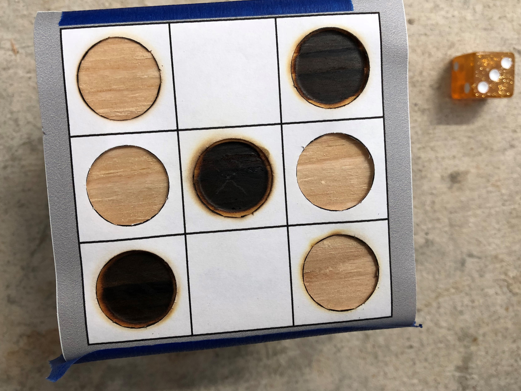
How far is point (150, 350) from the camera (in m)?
0.145
